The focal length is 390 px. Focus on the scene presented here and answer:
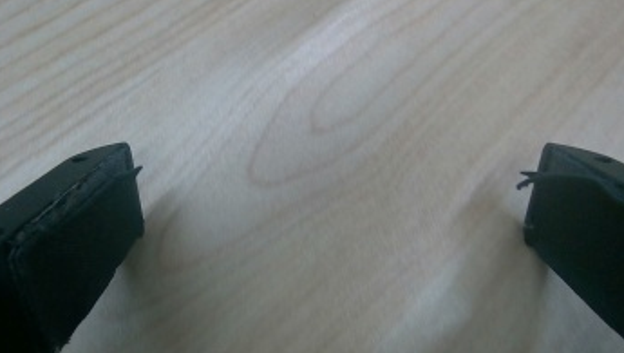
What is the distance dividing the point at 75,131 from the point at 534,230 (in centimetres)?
11.8

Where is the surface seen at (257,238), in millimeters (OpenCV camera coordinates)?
(-13, 15, 95)

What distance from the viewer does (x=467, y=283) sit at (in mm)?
92

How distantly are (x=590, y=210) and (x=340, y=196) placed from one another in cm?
5.1

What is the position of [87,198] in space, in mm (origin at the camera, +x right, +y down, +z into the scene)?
(-39, 4, 67)

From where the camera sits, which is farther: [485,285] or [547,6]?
[547,6]

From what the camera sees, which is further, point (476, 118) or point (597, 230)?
point (476, 118)

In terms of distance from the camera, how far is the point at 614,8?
0.404 ft

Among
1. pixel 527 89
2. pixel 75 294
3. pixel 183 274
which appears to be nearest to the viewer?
pixel 75 294

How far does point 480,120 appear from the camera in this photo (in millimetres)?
108

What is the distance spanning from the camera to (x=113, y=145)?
0.080m

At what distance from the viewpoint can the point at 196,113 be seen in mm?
106

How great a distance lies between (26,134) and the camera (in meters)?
0.102

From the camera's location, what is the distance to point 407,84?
0.111m

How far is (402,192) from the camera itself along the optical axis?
10.0cm

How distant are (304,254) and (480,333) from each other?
4.3cm

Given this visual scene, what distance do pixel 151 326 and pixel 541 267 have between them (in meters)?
0.092

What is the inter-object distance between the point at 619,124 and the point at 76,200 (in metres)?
0.133

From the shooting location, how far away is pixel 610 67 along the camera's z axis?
0.115 m

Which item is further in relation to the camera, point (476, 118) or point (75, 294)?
point (476, 118)

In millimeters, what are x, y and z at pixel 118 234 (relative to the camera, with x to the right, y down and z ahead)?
(-38, 11, 75)

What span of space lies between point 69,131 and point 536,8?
14.3 cm

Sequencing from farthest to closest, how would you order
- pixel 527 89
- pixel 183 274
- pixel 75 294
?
pixel 527 89, pixel 183 274, pixel 75 294
